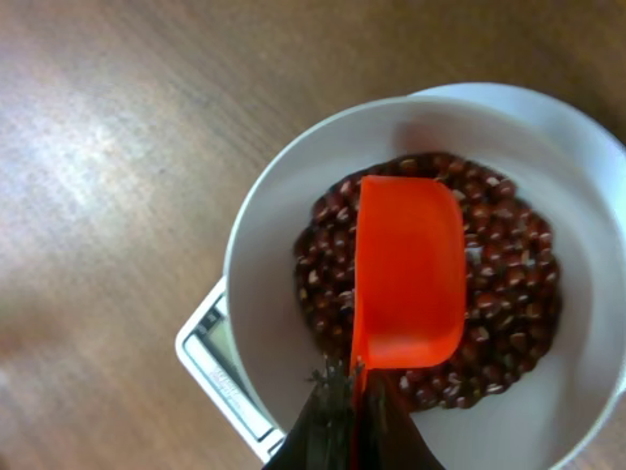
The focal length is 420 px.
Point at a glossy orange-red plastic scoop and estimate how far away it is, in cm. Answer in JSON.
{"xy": [410, 300], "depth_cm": 10.5}
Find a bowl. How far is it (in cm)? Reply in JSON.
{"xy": [526, 428], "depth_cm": 13.2}
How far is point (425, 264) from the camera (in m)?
0.11
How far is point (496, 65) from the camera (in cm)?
19.0
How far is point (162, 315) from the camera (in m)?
0.25
